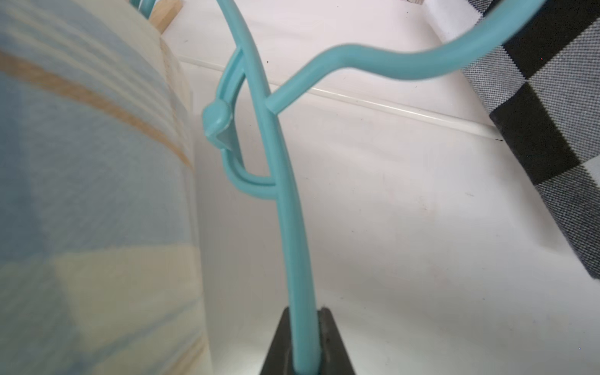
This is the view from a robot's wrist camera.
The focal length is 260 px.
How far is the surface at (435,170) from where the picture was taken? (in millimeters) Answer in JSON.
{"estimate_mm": 284}
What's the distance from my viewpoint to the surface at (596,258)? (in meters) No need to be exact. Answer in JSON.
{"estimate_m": 0.21}
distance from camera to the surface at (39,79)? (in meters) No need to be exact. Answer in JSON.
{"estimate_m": 0.06}
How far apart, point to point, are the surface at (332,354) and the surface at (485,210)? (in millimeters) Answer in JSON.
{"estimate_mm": 268}
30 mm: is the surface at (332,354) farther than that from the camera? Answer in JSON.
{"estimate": true}
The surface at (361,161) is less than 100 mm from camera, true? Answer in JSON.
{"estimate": false}
